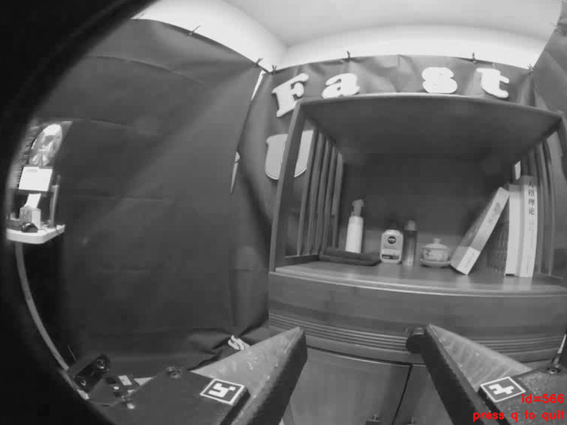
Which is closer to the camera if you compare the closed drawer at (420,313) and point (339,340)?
The closed drawer at (420,313).
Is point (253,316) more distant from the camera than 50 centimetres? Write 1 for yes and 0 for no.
1
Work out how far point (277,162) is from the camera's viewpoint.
120.7 centimetres.
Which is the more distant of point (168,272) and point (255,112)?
Point (255,112).
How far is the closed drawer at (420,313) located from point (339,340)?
14.3 centimetres.
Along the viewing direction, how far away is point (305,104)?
46.0 centimetres.
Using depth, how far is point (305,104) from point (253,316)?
114.4 centimetres.
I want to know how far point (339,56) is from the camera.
102.3 centimetres.
